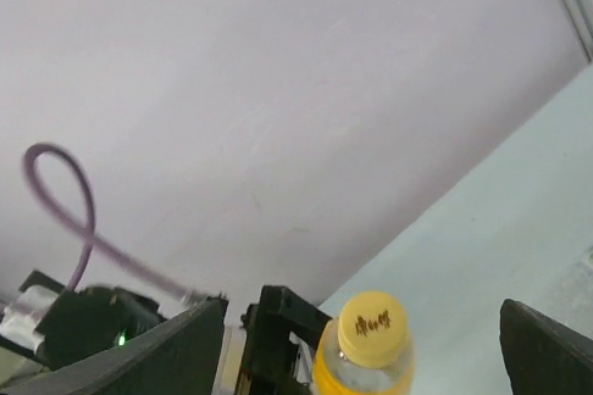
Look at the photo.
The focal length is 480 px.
[request] How far left or right should I steer the arm to line up with the yellow cap at (373, 320) in cm? Return JSON. Use signs: + is left.
[reply] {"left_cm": -0.5}
[request] how far forward must the claw go to be level with the yellow cap at (373, 320)
Use cm. Return JSON.
[reply] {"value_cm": 2.7}
